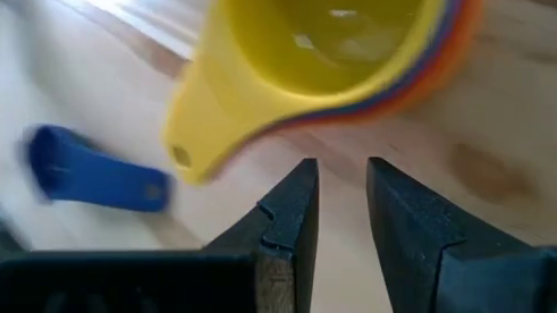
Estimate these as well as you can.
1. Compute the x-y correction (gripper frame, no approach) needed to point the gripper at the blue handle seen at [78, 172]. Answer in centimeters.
16.5 centimeters left and 6.8 centimeters down
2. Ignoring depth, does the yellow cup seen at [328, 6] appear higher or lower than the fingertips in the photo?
higher
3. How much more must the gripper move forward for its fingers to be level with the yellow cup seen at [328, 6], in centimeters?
4.6 centimeters
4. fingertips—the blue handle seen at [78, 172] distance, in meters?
0.213 meters
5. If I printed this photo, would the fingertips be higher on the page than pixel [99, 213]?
yes
